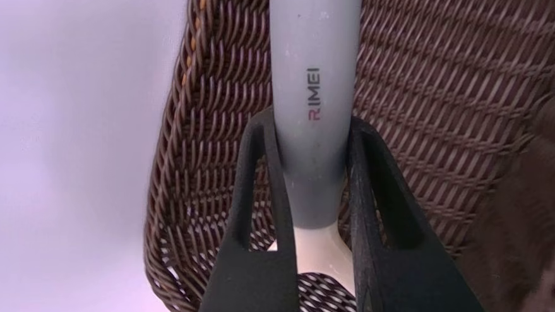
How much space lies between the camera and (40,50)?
16.9 centimetres

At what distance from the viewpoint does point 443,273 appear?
0.07 m

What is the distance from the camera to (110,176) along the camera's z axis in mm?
230

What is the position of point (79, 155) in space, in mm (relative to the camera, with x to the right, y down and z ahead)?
(-101, 0, 209)

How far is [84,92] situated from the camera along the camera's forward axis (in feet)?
0.63

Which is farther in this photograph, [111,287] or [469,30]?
[111,287]

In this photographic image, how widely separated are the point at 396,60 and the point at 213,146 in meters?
0.12

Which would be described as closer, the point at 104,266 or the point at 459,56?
the point at 459,56

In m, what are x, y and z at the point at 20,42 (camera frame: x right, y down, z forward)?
(-0.103, -0.046, 0.162)

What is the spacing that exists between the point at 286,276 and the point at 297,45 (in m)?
0.05

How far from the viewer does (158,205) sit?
0.25m

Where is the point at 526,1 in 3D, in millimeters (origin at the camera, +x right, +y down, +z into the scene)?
(124, -77, 196)

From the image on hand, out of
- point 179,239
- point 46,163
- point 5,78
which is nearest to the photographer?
point 5,78

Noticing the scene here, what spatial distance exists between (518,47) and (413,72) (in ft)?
0.18

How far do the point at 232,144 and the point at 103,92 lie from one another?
0.09m

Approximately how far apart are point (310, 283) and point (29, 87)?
0.646ft

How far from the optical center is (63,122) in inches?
7.62

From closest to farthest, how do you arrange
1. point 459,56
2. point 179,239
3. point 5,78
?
point 5,78 → point 459,56 → point 179,239

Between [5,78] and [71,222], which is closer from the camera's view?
[5,78]

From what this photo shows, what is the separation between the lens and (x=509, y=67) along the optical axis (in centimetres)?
20.5

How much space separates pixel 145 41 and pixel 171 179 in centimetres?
8.1

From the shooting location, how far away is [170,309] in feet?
0.82

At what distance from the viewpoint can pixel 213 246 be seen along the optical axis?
27.7 cm
